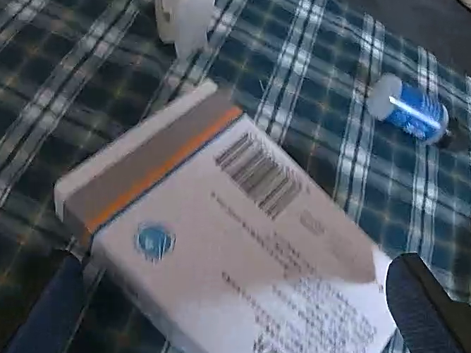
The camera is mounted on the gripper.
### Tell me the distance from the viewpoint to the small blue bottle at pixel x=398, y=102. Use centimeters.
17.5 cm

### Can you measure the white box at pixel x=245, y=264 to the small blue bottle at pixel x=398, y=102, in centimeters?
10.2 cm

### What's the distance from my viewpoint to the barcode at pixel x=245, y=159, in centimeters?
13.1 cm

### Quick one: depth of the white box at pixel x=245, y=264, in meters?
0.114 m

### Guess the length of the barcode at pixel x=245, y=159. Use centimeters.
2.5 cm

